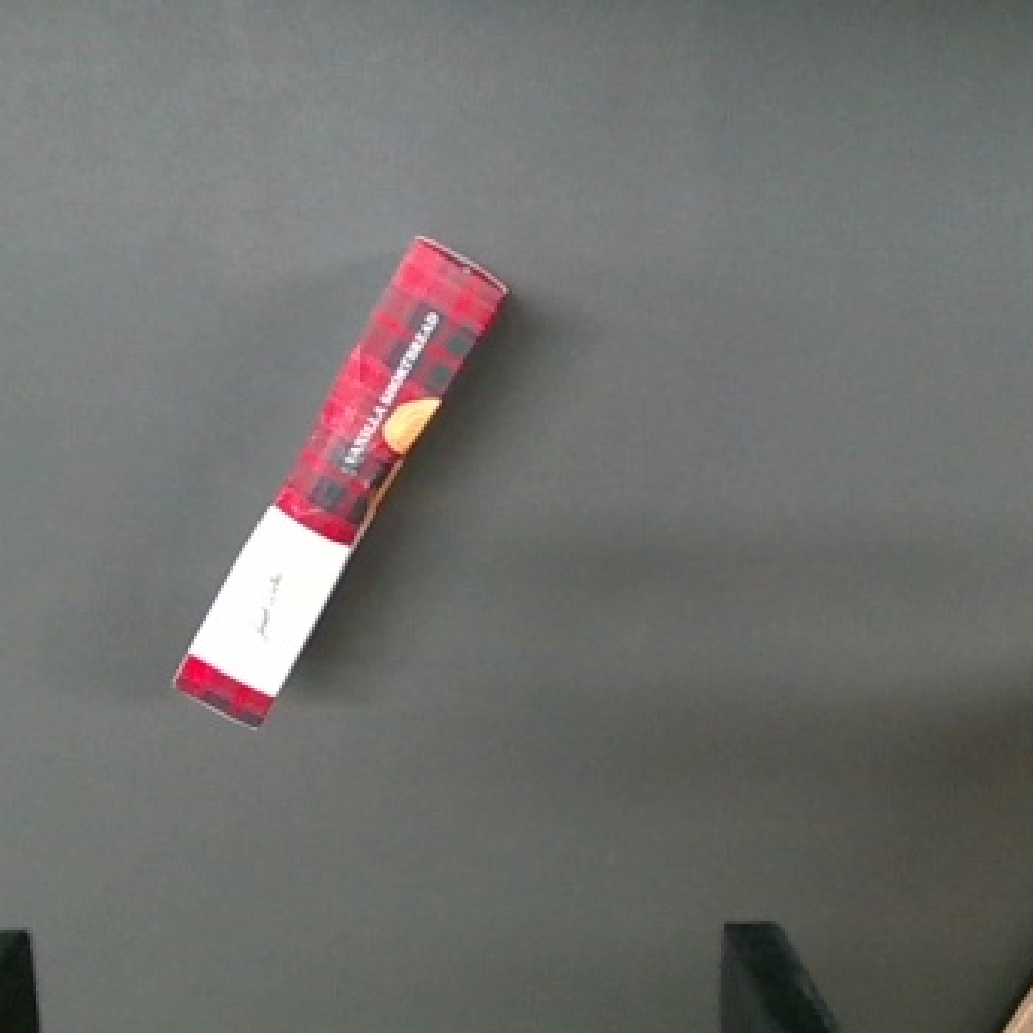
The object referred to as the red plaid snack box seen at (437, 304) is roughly 21.8 cm long.
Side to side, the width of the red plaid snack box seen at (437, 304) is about 3.7 cm.
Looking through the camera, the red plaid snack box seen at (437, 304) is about 45.9 cm away.
